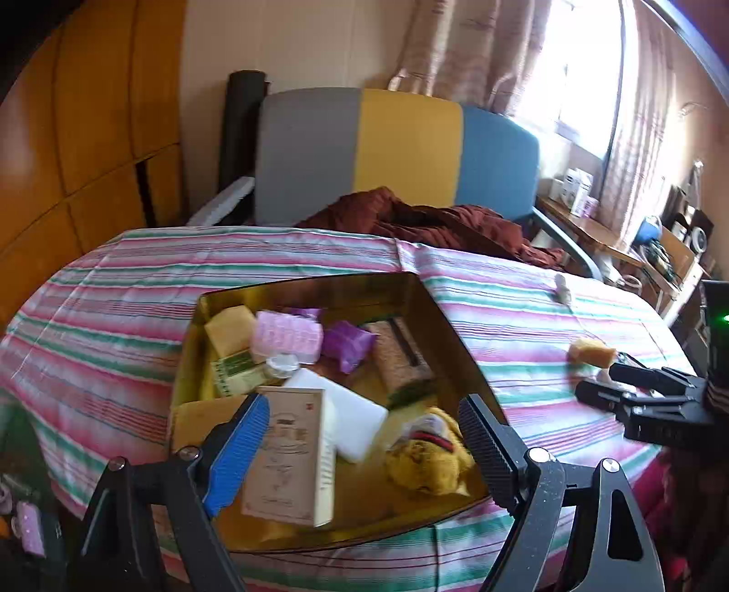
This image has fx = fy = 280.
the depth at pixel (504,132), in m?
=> 0.821 m.
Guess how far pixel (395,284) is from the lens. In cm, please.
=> 36.3 cm.
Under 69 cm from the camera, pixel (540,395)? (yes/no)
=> Yes.
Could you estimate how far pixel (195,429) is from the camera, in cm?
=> 17.7 cm.
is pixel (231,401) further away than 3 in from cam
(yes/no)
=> Yes.
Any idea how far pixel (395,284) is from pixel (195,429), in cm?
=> 28.6 cm.
